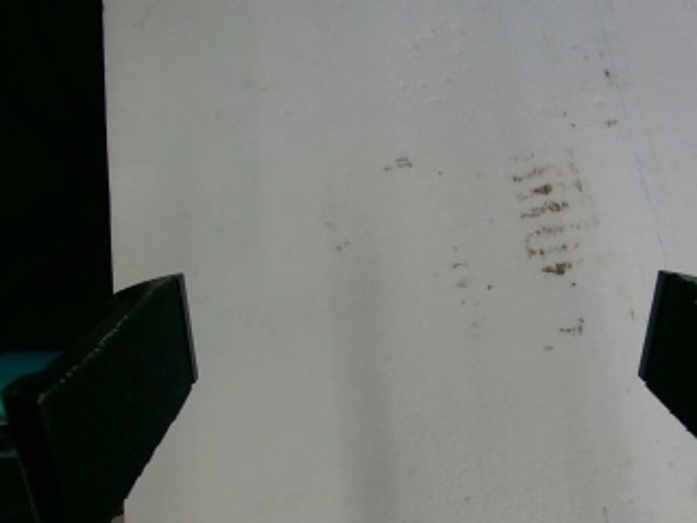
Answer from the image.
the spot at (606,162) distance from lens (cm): 26.7
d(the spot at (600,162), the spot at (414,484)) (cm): 20.5
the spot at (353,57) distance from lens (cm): 27.7
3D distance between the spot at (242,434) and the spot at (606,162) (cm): 25.0
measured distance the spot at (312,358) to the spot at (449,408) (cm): 7.5
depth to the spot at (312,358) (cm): 24.6
